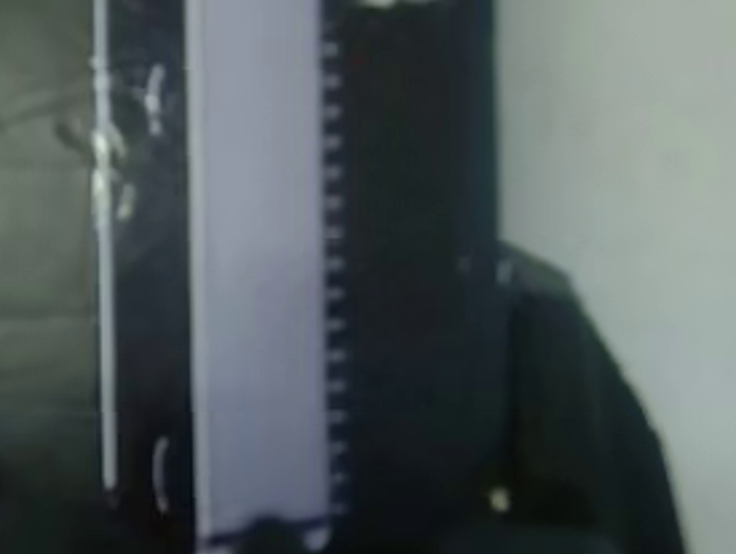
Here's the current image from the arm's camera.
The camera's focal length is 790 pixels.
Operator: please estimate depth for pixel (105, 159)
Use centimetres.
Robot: Estimated at 8cm.
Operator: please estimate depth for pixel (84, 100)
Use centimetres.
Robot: Estimated at 8cm.
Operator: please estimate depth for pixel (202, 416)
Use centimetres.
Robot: Estimated at 8cm.
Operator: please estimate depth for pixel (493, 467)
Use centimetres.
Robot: Estimated at 8cm.
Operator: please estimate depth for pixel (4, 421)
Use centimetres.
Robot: Estimated at 8cm.
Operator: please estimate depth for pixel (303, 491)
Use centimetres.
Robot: Estimated at 8cm.
